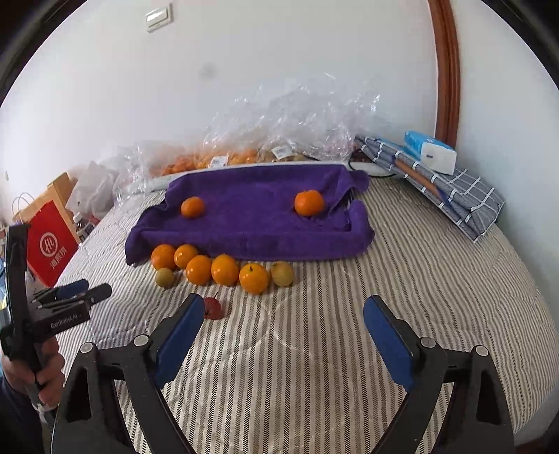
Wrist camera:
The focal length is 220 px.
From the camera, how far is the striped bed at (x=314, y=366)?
16.0 cm from the camera.
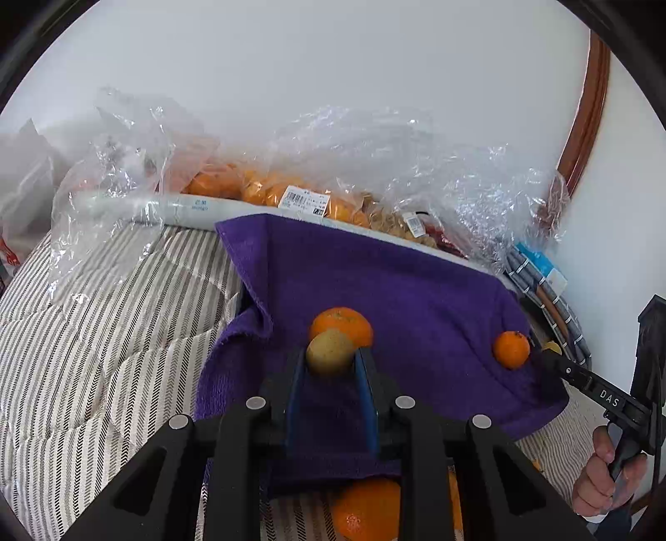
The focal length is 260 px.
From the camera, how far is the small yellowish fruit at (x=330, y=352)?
11.2 cm from the camera.
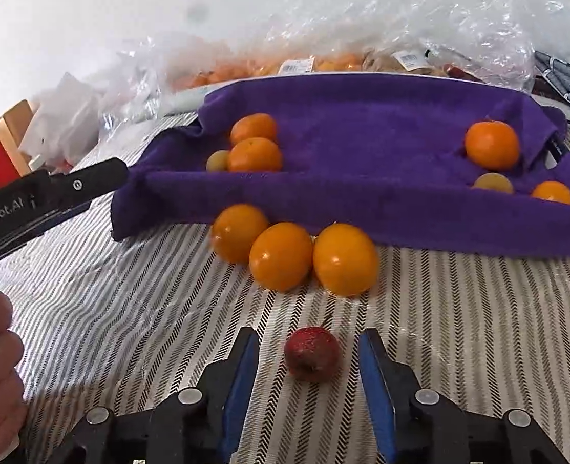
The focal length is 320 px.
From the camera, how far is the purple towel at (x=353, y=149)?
24.7 cm from the camera.
